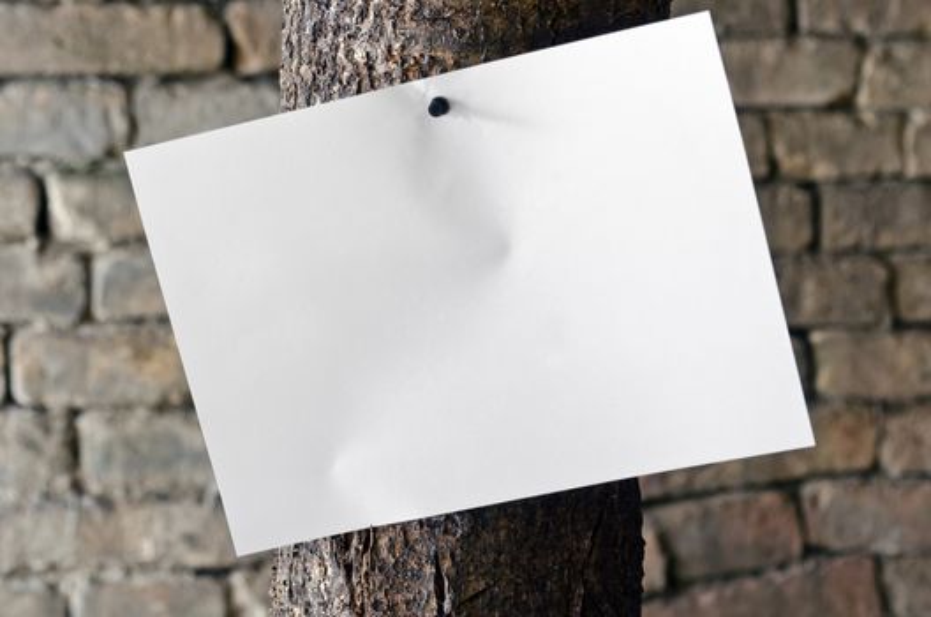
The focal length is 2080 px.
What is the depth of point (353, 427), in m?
1.047
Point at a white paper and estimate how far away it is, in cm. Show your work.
Location: (476, 289)
Edge pixels: (180, 337), (762, 237)
Size in pixels = √((762 − 180)² + (337 − 237)²) = 591 px
Real size ≈ 29.5 cm
Distance from the camera = focal length × real size ÷ size in pixels = 2080 × 29.5 ÷ 591 = 103.8 cm
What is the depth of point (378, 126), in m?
1.037
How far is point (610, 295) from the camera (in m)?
1.040
